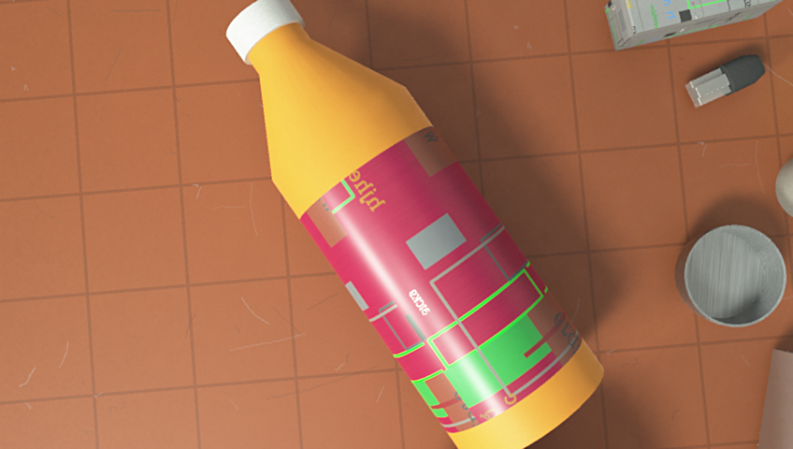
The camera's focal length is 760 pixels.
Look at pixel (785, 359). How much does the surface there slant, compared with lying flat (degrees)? 90
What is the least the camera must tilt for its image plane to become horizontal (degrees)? 3
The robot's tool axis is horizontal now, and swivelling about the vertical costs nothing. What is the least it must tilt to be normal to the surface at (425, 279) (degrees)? 79
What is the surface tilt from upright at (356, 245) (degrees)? 54
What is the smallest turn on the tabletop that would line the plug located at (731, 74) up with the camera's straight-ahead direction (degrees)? 63
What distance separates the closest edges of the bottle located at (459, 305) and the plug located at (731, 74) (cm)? 10.9
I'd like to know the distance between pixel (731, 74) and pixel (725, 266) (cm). 8.5
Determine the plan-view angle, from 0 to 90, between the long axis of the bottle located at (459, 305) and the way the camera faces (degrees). 37
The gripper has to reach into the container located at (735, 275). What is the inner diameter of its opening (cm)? 4.2
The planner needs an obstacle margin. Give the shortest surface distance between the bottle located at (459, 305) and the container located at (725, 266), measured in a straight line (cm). 5.1
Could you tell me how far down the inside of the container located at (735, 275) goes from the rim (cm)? 1.5
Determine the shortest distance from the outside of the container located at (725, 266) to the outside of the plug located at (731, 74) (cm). 5.5
